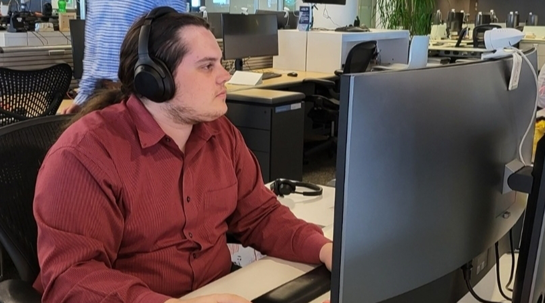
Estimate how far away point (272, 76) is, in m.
4.207
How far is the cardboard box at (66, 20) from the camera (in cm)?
389.6
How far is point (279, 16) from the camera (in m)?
5.031
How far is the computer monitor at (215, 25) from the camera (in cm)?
457.4
